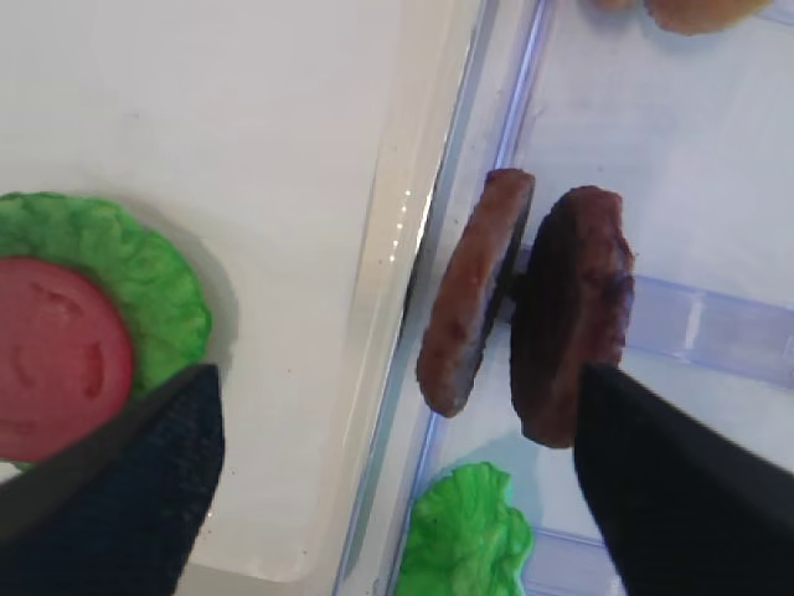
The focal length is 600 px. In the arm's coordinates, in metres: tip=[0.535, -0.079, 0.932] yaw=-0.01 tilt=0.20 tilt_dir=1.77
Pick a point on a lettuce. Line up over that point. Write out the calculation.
Lettuce: at (469, 543)
Spot straight below the gripper: (410, 277)
Offset right in the image: about 0.026 m
Offset up in the image: about -0.108 m
Image right, in the arm's axes = (cos(yaw), sin(yaw)) = (cos(-0.01), sin(-0.01)) = (1.000, -0.010)
Image up, in the arm's axes = (-sin(yaw), cos(yaw)) = (0.010, 1.000)
Move = offset right * image right + offset up * image up = 0.026 * (1.000, -0.010) + (-0.108) * (0.010, 1.000) = (0.025, -0.108) m
New position = tip + move = (0.535, -0.079) + (0.025, -0.108) = (0.560, -0.187) m
Distance to move = sqrt(0.025^2 + (-0.108)^2) = 0.111 m
Lined up before the move (within 0.02 m)? 0.111 >= 0.02, so no
